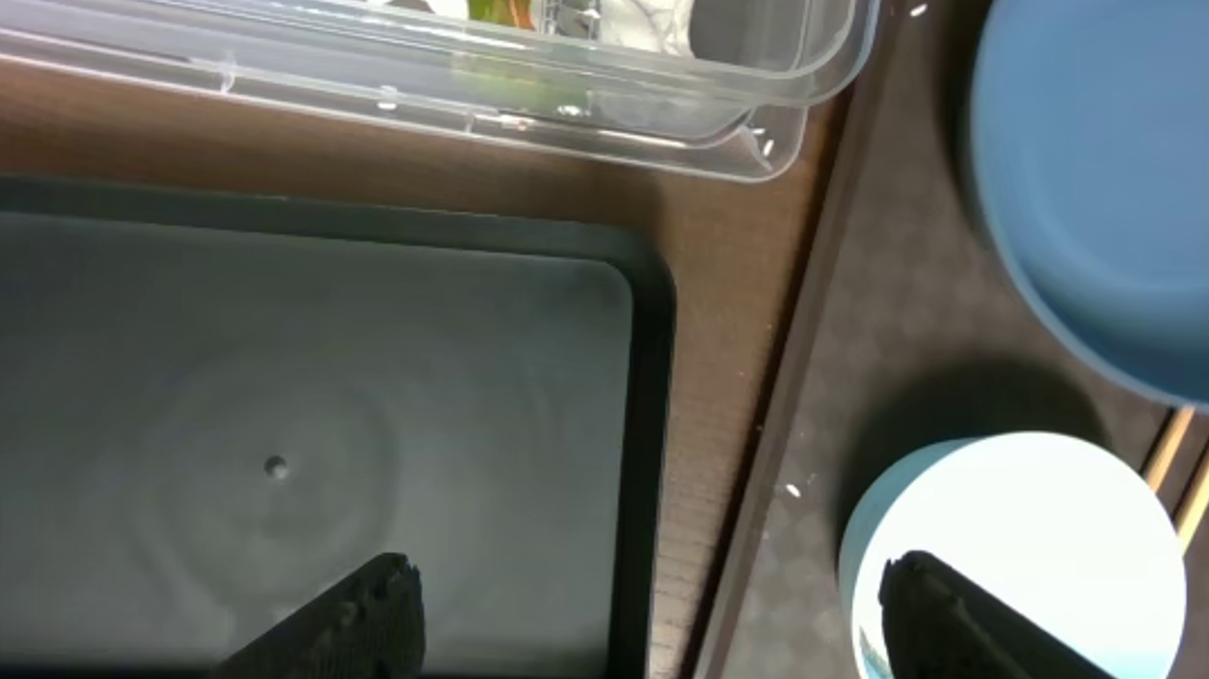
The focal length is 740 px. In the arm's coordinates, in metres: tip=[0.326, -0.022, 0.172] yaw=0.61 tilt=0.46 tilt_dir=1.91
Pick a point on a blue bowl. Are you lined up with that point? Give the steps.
Blue bowl: at (1167, 102)
Where the gripper would land: (582, 415)
Offset right in the image ≈ 0.234 m
Offset up in the image ≈ 0.125 m
Image right, in the arm's axes = (cos(yaw), sin(yaw)) = (cos(0.61), sin(0.61)) = (0.820, 0.573)
Image up, in the arm's axes = (-sin(yaw), cos(yaw)) = (-0.573, 0.820)
Move = offset right × image right + offset up × image up = 0.234 × (0.820, 0.573) + 0.125 × (-0.573, 0.820) = (0.120, 0.237) m
Goal = tip + move = (0.326, -0.022) + (0.120, 0.237) = (0.446, 0.215) m
Length of the move = √(0.120² + 0.237²) = 0.266 m
Lined up (within 0.02 m)? 0.266 ≥ 0.02, so no
